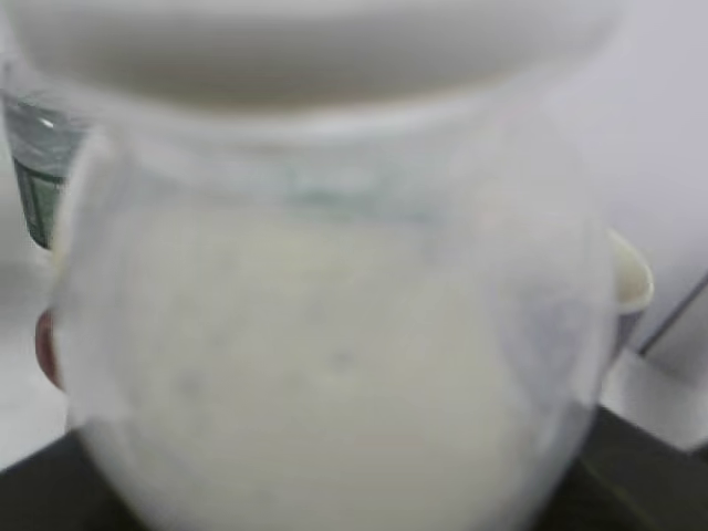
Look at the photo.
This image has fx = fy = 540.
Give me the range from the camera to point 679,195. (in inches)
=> 12.3 inches.
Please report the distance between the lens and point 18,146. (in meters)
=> 0.251 meters.
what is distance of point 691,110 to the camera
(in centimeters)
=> 29.0 centimeters.
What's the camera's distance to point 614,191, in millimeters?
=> 332 millimeters.
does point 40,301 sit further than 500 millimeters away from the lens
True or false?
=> False.
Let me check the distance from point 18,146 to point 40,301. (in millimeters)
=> 83 millimeters.
